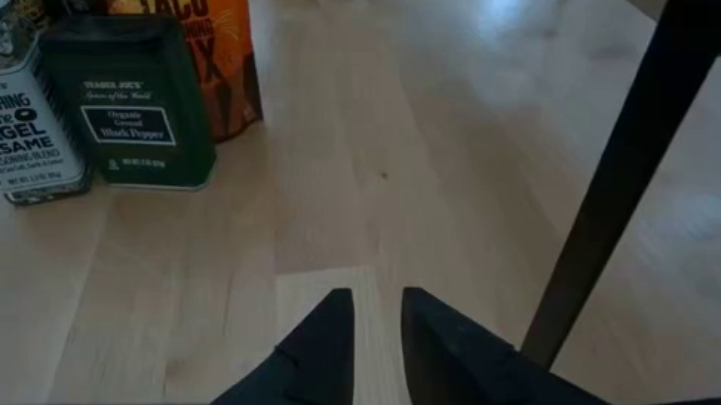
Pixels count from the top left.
Q: which is deeper the surface at <364, 202> or the surface at <617, 196>
(A) the surface at <364, 202>
(B) the surface at <617, 196>
A: A
Q: which is deeper the surface at <614, 212> or the surface at <28, 125>
(A) the surface at <614, 212>
(B) the surface at <28, 125>
A: B
Q: which is deeper the surface at <180, 17> or the surface at <622, 374>
(A) the surface at <180, 17>
(B) the surface at <622, 374>
A: A
Q: Checking: how far is the surface at <157, 212> from my camera right now?
(A) 0.054 metres
(B) 0.147 metres
(C) 0.242 metres
(D) 0.089 metres
A: C
